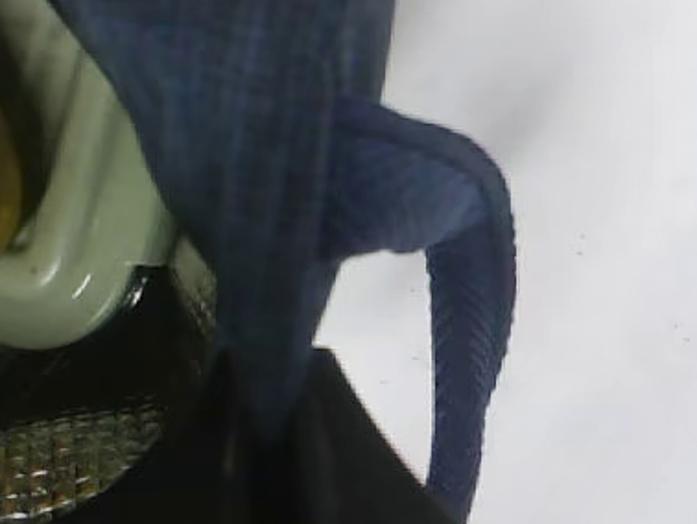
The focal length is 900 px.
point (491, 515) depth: 12.9 in
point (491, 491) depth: 12.8 in
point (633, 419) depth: 13.1 in
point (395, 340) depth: 12.3 in
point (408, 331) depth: 12.3 in
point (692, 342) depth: 13.0 in
